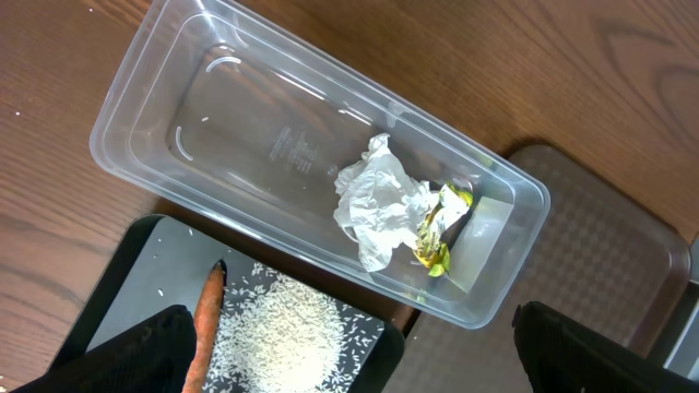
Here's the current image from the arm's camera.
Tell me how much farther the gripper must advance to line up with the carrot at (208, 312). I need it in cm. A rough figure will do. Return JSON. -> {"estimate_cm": 17}
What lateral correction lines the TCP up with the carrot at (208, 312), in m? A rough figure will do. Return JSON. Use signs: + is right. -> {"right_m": -0.13}
